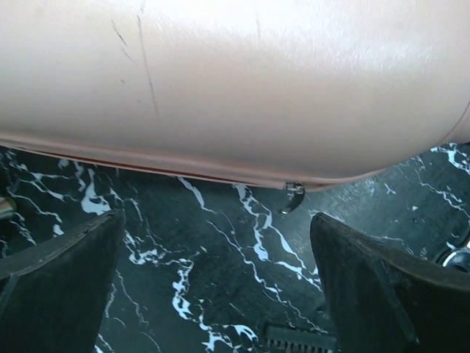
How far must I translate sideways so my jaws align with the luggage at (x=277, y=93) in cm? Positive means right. 2.5
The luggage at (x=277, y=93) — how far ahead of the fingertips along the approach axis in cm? 2.6
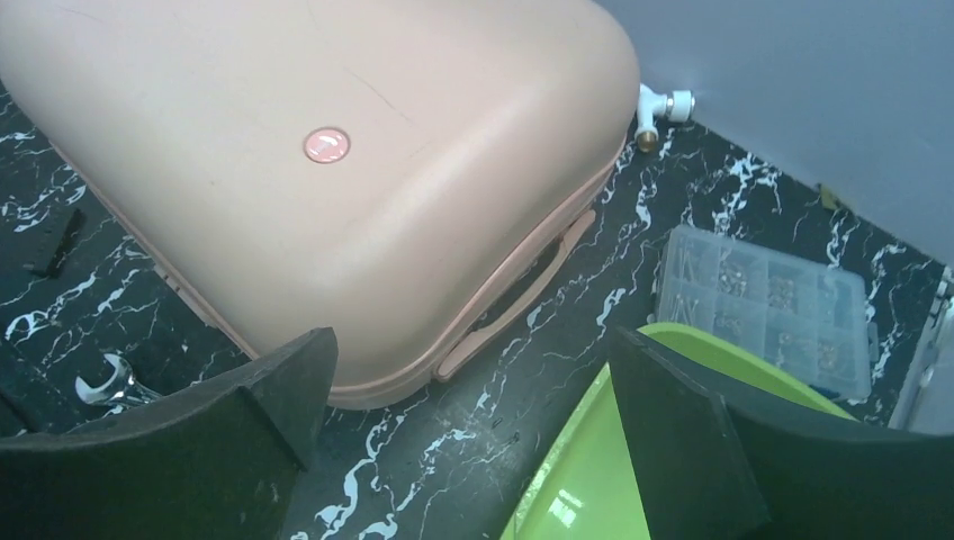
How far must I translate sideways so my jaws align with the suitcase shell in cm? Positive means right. -6.1
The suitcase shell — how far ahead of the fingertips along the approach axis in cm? 11.6
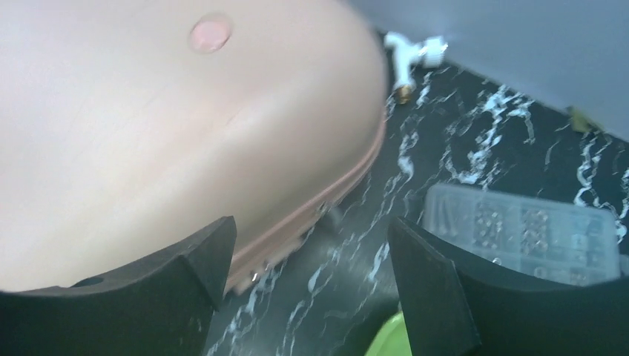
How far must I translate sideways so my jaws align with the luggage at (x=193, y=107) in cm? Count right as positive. -7.3
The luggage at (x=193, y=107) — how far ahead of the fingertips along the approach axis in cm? 8.2
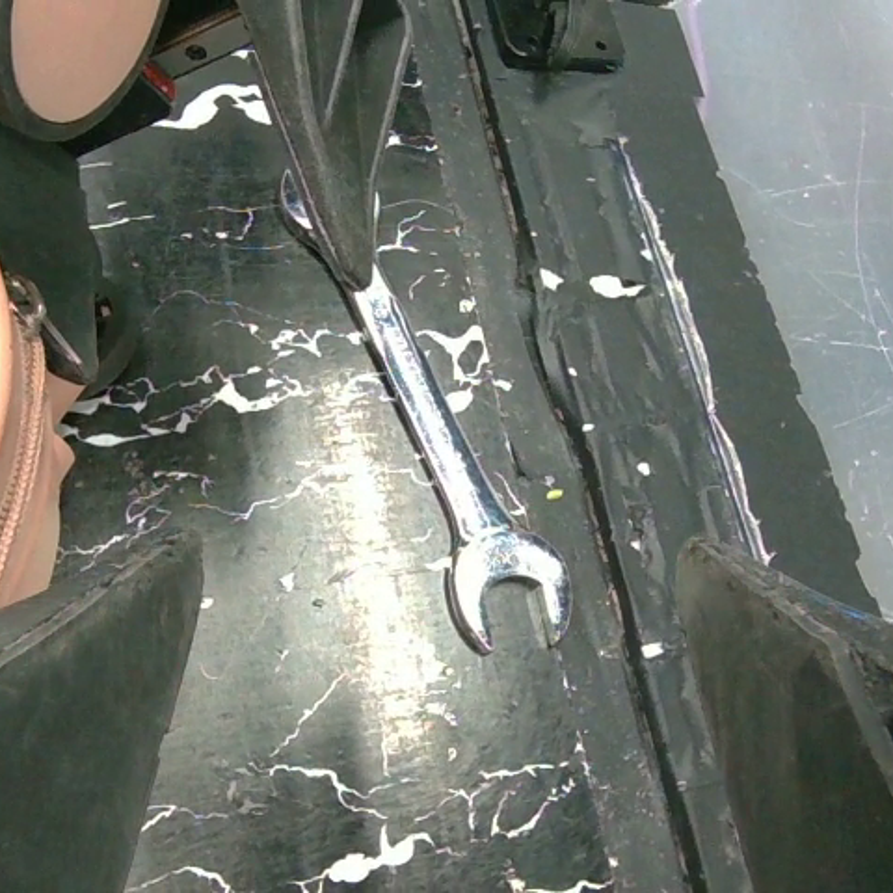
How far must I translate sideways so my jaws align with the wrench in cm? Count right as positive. 2.2
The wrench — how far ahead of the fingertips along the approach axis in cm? 8.6
